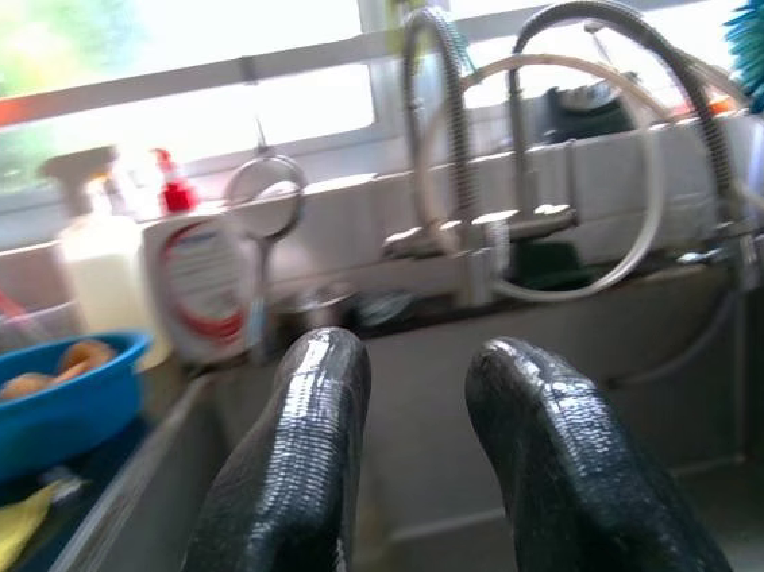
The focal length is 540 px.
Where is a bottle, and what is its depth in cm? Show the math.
Position in the image: (99, 248)
Edge pixels: (64, 271), (140, 253)
Span in the image = sqrt((140 - 64)^2 + (271 - 253)^2) = 78 px
Physical span: about 7.2 cm
Depth = focal length * physical span / span in the image = 540 * 7.2 / 78 = 49.8 cm
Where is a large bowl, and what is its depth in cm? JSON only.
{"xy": [2, 441], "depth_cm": 30.3}
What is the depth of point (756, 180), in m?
0.516
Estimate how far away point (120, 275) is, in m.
0.472
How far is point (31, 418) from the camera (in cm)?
30.7
